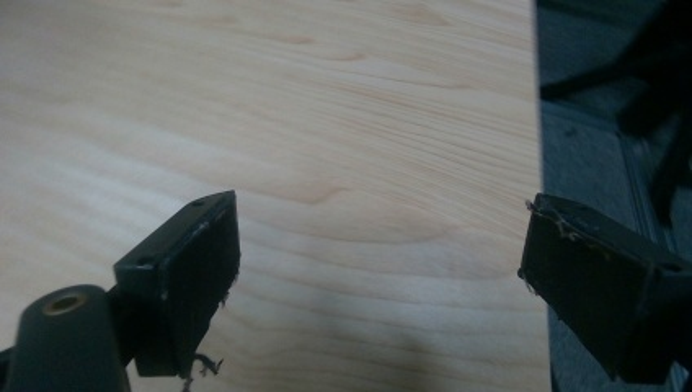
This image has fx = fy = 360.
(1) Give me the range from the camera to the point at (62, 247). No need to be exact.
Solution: 5 inches
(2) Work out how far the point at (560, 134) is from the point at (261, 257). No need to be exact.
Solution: 46 inches
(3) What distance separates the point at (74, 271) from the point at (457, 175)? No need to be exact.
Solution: 6 inches
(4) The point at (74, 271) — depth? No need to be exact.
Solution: 5 inches
